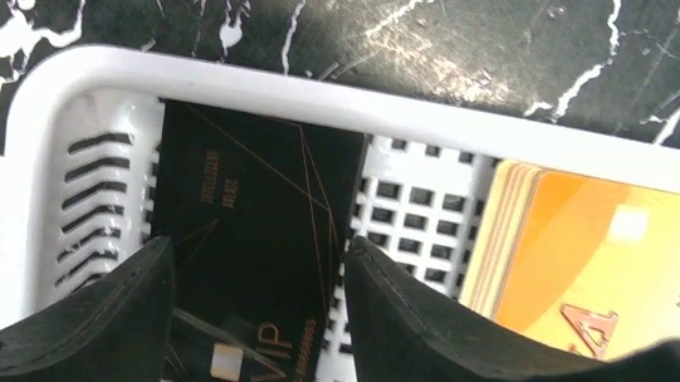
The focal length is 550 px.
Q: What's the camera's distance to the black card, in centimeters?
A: around 14.9 cm
